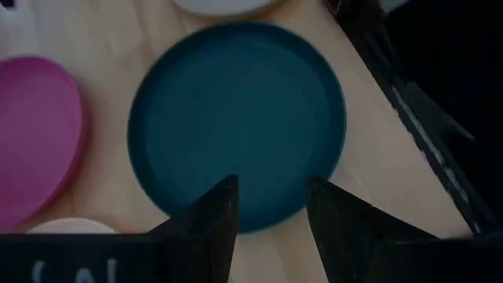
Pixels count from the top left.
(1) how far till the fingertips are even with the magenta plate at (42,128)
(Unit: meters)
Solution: Close to 0.177 m.
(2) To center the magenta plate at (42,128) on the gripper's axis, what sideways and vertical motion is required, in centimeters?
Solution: Move 25.0 cm left and 2.6 cm down.
